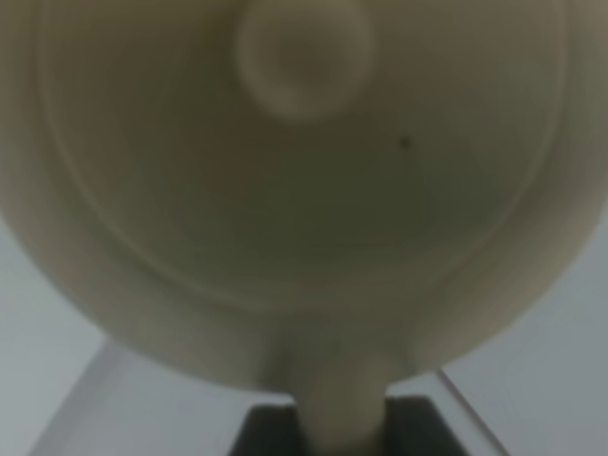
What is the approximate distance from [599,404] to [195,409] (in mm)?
199

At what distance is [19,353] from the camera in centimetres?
42.7

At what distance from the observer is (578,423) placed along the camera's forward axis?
33.3 centimetres

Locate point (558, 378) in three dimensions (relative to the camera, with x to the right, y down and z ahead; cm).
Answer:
(8.9, 5.3, 33.7)

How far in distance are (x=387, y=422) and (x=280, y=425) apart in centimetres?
1.2

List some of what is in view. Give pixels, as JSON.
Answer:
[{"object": "brown teapot", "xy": [305, 90]}]

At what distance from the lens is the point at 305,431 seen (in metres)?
0.107

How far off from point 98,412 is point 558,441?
0.254m

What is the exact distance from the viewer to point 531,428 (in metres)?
0.346

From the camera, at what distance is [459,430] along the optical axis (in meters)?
0.367

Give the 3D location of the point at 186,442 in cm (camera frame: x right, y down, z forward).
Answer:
(-5.7, 10.4, 46.1)

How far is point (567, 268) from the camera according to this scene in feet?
1.061

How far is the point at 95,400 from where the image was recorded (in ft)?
1.622

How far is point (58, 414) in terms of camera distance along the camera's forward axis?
50.4 centimetres
